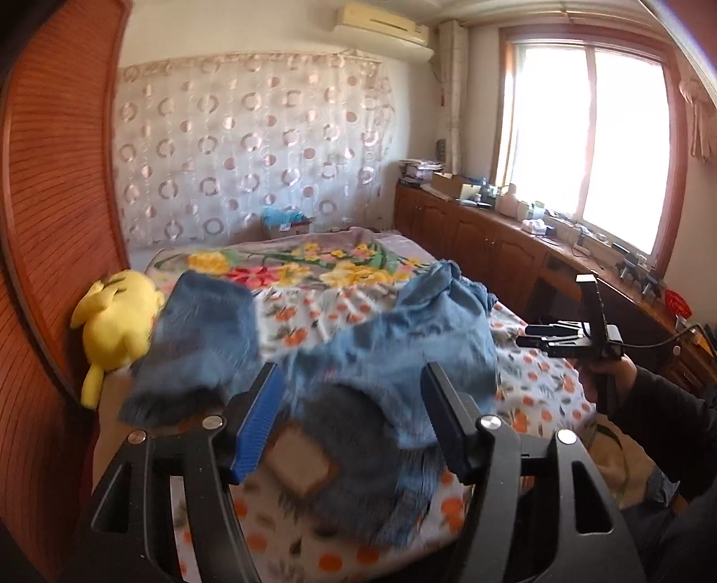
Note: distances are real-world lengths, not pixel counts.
distance between point (x=247, y=113) and point (x=347, y=279) = 1.51 m
point (x=247, y=113) camera distance = 1.56 m
farther from viewpoint point (x=339, y=119) vs point (x=347, y=279) = point (x=339, y=119)
point (x=332, y=143) camera distance = 1.95 m
depth reading for point (x=222, y=298) = 0.41 m
dist point (x=245, y=195) to point (x=222, y=298) = 1.79 m
